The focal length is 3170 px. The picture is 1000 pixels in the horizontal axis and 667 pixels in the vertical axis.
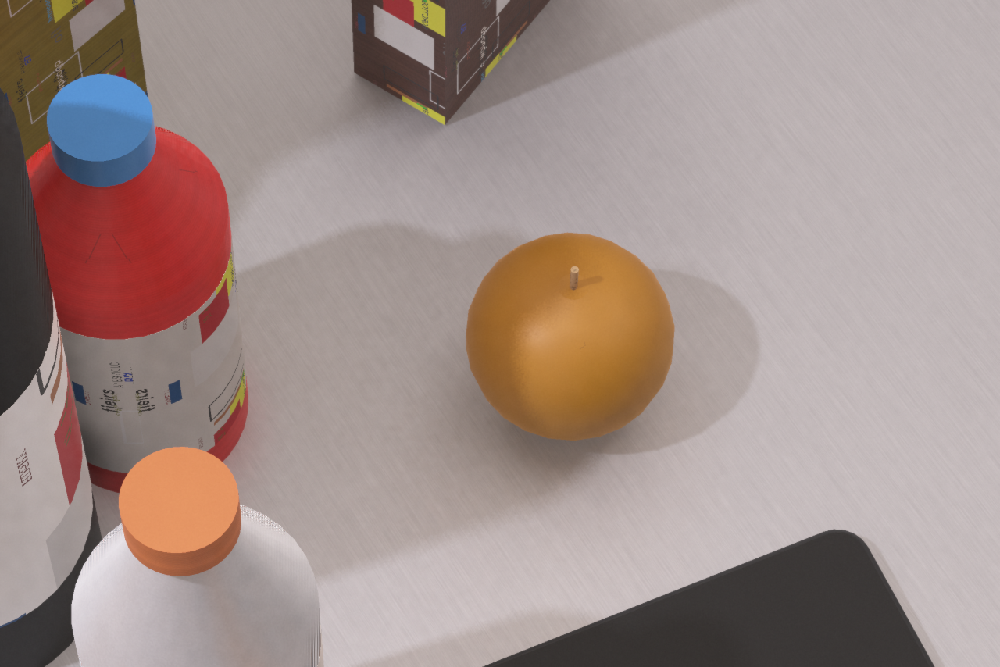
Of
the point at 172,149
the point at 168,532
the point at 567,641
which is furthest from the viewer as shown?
the point at 567,641

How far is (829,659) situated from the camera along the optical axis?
3.249 feet

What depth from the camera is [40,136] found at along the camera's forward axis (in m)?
1.041

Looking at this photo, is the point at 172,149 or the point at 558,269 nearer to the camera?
the point at 172,149

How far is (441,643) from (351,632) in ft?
0.094

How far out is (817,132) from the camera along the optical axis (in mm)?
1102

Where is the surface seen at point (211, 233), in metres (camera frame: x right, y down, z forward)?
(-0.085, -0.030, 0.934)

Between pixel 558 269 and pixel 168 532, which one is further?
pixel 558 269

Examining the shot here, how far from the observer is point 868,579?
3.297 ft

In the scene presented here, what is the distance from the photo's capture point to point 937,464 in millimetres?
1036

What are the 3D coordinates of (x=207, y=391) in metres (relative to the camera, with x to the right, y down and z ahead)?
(-0.091, 0.018, 0.987)

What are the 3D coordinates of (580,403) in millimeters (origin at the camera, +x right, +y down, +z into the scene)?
(25, 22, 996)

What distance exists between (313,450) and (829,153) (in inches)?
8.32

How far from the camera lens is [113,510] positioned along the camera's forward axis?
102.2 cm

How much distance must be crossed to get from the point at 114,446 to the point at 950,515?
270 mm

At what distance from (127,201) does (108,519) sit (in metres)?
0.149

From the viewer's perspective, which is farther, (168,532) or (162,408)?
(162,408)

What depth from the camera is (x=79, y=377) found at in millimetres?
964

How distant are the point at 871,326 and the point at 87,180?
29.4 centimetres

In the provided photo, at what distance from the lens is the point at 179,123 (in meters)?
1.099

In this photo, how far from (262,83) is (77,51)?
0.323 ft

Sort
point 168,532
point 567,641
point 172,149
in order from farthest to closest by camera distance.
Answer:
1. point 567,641
2. point 172,149
3. point 168,532

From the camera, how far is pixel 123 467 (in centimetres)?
100.9
